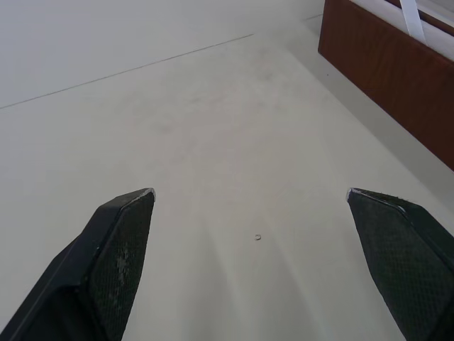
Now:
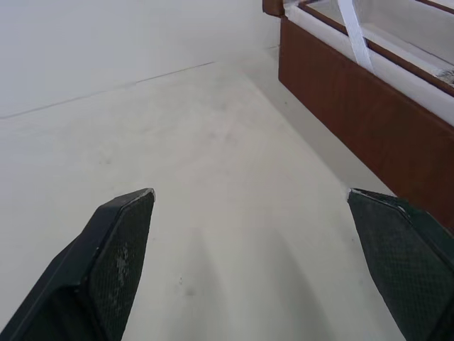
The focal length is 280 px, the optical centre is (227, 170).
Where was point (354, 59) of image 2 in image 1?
[406, 30]
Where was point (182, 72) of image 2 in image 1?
[223, 44]
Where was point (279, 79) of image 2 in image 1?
[320, 52]
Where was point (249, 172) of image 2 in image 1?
[297, 139]
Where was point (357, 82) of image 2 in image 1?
[407, 53]
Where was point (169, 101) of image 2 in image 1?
[213, 73]
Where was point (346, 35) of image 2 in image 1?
[399, 7]
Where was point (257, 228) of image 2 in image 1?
[309, 188]
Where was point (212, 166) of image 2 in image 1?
[262, 133]
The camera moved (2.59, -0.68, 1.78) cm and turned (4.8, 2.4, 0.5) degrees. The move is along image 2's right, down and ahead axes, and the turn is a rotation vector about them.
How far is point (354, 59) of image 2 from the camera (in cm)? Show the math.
Same point in image 1: (406, 30)
Lens distortion: small
Corrected for the turn = (406, 30) rotated by (-4.8, -2.4, -0.5) degrees = (383, 60)
Shift in x = 383 - 354 = 29 px
Pixels from centre = 383 - 227 = 156 px
Depth = (focal length * move right - pixels from centre * move ahead) / shift = (280 * 2.59 - 156 * 1.78) / 29 = (725.2 - 277.68) / 29 = 447.52 / 29 = 15.4 cm
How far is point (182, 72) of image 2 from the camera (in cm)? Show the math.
Same point in image 1: (223, 44)
Lens distortion: small
Corrected for the turn = (223, 44) rotated by (-4.8, -2.4, -0.5) degrees = (211, 71)
Shift in x = 211 - 182 = 29 px
Pixels from centre = 211 - 227 = -16 px
Depth = (focal length * move right - pixels from centre * move ahead) / shift = (280 * 2.59 - (-16) * 1.78) / 29 = (725.2 - (-28.48)) / 29 = 753.68 / 29 = 26.0 cm
